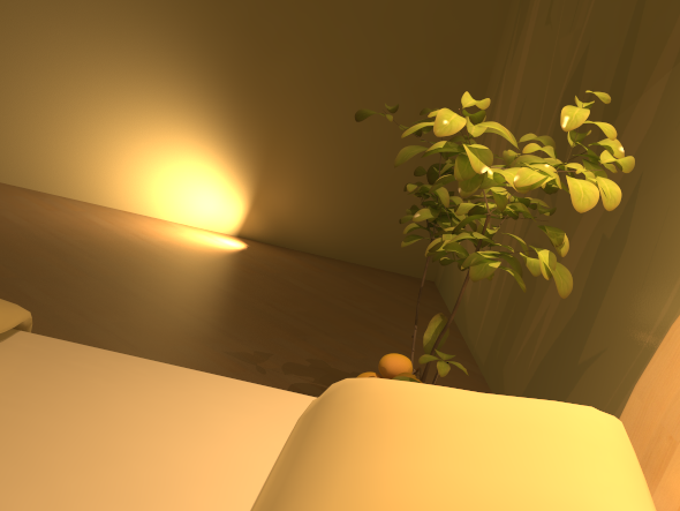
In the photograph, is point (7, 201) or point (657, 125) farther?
point (7, 201)

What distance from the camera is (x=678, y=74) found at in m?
2.30

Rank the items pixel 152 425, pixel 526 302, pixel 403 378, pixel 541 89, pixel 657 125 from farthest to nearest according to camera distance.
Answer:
pixel 541 89 > pixel 526 302 > pixel 657 125 > pixel 403 378 > pixel 152 425

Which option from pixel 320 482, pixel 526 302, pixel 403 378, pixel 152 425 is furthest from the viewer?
pixel 526 302

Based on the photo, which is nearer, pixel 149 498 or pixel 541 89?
pixel 149 498

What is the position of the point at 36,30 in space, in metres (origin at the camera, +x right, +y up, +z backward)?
(-1.27, 0.94, -4.20)

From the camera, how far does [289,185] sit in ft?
14.4

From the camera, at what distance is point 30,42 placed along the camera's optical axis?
4215mm

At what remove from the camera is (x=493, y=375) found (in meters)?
3.20

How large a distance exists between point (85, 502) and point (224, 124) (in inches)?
131

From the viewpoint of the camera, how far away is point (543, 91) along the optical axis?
341cm

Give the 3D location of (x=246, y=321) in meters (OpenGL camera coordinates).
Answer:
(-0.30, -0.21, -3.26)

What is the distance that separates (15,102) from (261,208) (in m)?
1.14

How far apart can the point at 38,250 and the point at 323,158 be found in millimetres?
1392

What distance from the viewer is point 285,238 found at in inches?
175

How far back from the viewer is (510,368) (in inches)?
120

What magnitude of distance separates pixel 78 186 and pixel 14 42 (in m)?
0.66

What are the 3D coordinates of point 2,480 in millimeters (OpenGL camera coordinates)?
(-379, -253, -1119)

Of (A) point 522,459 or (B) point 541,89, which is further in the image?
(B) point 541,89

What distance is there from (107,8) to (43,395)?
3.13 m

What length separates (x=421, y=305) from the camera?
4042mm

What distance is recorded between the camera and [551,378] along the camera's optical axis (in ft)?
8.72

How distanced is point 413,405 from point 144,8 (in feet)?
10.9
